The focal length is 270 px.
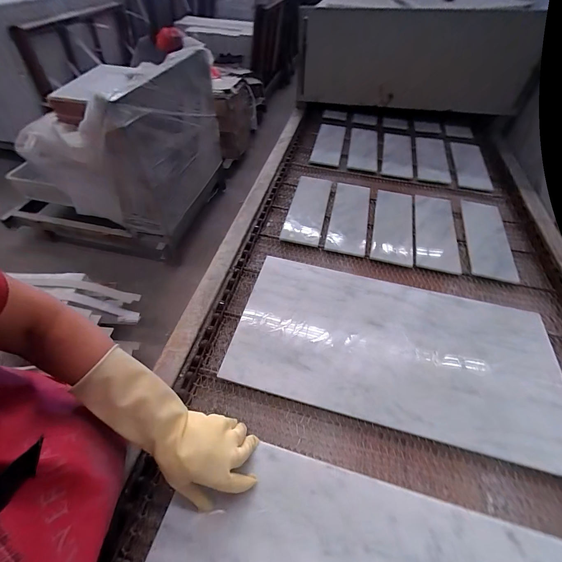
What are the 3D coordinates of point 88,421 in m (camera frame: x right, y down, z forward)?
(-0.238, 0.174, 0.334)

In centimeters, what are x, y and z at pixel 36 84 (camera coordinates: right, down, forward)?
(-154.9, -124.3, 171.0)

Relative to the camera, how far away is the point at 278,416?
18.36 inches

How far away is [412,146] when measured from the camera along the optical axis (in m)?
1.058

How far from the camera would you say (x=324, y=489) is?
15.29 inches

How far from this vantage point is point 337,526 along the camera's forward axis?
364 millimetres

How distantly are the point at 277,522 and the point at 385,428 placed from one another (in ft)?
0.717

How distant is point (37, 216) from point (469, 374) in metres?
2.227

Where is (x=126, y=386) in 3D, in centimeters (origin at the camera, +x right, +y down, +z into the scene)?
(-19.2, 13.2, 33.5)

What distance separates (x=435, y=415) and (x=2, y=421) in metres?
0.562

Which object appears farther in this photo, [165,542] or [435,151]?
[435,151]

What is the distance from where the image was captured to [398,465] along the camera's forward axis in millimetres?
431

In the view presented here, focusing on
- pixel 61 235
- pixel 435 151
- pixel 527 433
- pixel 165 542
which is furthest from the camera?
pixel 61 235

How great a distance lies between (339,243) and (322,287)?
15.8 cm

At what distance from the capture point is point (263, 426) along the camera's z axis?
18.14 inches

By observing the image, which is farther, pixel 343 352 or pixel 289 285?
pixel 289 285

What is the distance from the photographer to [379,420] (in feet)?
1.476

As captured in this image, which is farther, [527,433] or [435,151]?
[435,151]

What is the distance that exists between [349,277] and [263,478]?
422 mm

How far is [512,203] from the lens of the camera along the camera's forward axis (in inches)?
34.71

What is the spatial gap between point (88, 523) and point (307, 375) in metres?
0.333

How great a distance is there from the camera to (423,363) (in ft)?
1.667

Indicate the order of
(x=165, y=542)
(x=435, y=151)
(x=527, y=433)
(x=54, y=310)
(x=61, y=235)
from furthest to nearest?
1. (x=61, y=235)
2. (x=435, y=151)
3. (x=527, y=433)
4. (x=165, y=542)
5. (x=54, y=310)
